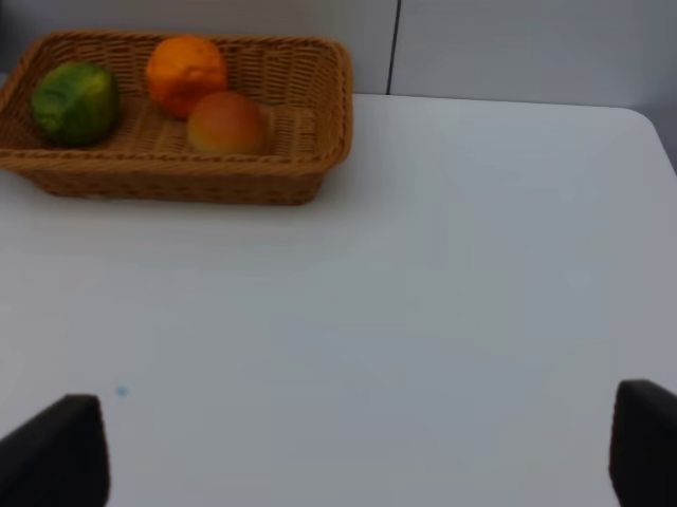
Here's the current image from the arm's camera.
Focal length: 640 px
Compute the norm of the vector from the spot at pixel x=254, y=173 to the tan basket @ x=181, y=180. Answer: 6.4 cm
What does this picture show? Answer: A brown woven basket with a green, an orange and a reddish-orange fruit-like item in it sits at the back of a white table, with dark gripper fingers at the lower edges of the view.
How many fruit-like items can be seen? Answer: There are three fruit-like items.
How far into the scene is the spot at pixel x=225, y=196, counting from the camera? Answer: 52.7 cm
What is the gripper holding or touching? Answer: The gripper isn't holding anything, as the space between its fingers is empty.
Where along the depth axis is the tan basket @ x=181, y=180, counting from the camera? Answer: 50.4 cm
